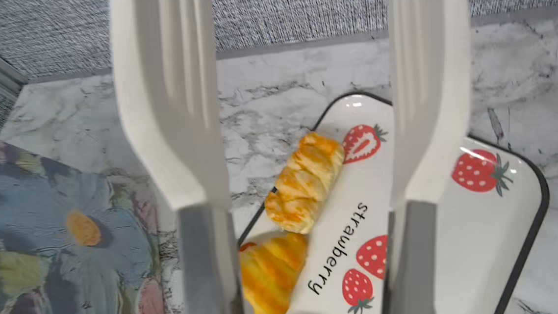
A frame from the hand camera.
Query: How much does the croissant at x=312, y=169 measure along its longest side? Reply in plain English.
Result: My estimate is 4.2 inches.
Query: I'm curious how wide the croissant at x=312, y=169 is. Reply in plain English.
Result: I'd put it at 2.2 inches.
Query: The croissant at x=312, y=169 is how far from the camera? Reply in plain English.
Result: 14.3 inches from the camera.
Query: Estimate the camera's range to the strawberry-print tray. Reply in plain English.
Result: It's roughly 13.8 inches from the lens.
